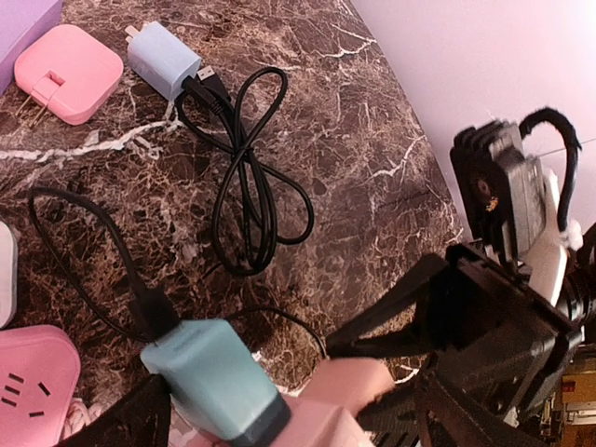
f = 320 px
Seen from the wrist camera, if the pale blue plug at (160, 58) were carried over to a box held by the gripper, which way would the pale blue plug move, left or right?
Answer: right
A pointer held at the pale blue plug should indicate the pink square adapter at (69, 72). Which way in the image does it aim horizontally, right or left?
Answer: left
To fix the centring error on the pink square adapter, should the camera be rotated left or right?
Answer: left
